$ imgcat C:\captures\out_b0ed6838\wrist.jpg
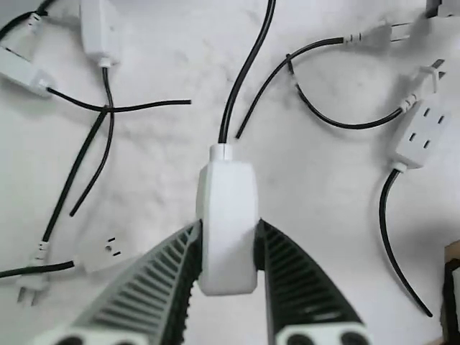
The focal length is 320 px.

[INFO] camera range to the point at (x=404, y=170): 27.6 cm
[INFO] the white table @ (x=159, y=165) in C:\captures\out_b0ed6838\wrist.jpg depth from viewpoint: 29.6 cm
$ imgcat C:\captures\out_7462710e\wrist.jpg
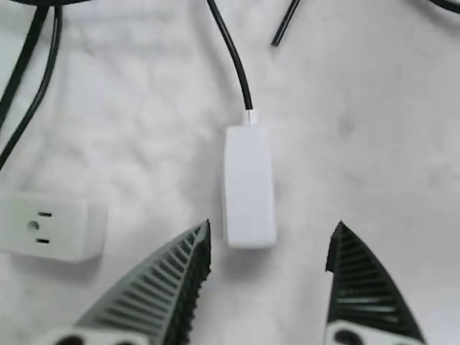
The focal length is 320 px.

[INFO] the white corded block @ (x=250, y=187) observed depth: 13.7 cm
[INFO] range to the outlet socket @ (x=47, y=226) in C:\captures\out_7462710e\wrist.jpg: 15.5 cm
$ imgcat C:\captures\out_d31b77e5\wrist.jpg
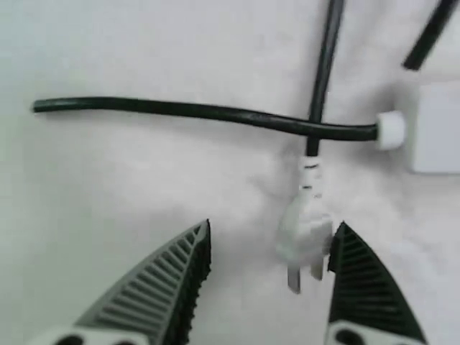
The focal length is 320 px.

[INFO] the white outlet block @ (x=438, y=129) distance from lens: 10.7 cm
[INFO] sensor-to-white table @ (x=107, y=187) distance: 15.9 cm
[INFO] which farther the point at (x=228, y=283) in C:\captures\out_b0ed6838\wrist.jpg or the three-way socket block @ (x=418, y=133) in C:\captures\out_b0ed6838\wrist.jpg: the three-way socket block @ (x=418, y=133) in C:\captures\out_b0ed6838\wrist.jpg
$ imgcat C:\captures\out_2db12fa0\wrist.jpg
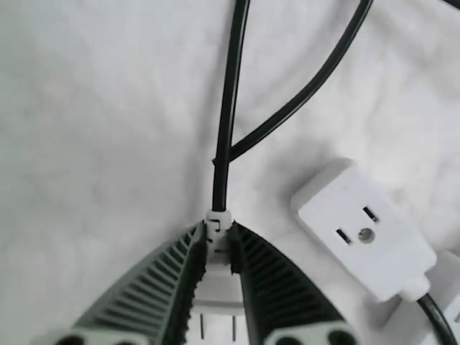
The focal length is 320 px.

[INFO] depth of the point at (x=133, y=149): 14.5 cm
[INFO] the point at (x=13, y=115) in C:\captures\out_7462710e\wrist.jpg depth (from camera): 18.6 cm
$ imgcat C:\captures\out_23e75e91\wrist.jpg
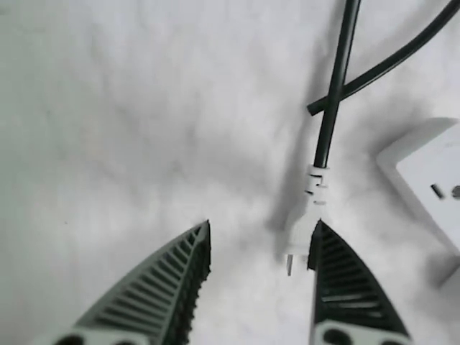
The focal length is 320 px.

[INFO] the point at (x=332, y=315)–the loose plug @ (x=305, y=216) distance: 6.9 cm
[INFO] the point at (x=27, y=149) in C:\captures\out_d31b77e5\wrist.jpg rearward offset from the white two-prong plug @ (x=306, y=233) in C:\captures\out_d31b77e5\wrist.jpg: 3.1 cm
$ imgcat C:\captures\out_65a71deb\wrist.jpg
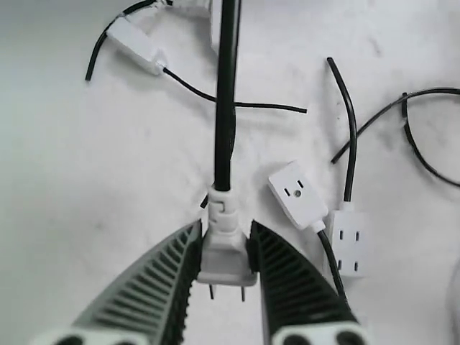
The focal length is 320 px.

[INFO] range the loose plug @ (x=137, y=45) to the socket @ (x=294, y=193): 19.0 cm
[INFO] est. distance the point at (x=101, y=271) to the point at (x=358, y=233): 22.1 cm
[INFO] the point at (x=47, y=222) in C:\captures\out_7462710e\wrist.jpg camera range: 15.5 cm
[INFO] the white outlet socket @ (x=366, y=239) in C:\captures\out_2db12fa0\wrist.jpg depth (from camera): 13.4 cm
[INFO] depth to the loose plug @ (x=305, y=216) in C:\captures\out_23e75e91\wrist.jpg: 14.9 cm
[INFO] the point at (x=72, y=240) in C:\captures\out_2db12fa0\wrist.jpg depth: 15.3 cm
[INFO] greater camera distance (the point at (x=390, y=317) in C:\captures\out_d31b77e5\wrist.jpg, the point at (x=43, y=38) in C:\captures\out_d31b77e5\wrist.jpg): the point at (x=43, y=38) in C:\captures\out_d31b77e5\wrist.jpg
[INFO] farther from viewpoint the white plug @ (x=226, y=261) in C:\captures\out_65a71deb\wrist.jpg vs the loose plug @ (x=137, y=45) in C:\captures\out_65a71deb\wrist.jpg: the loose plug
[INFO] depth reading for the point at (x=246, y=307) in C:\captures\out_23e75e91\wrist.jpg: 17.4 cm
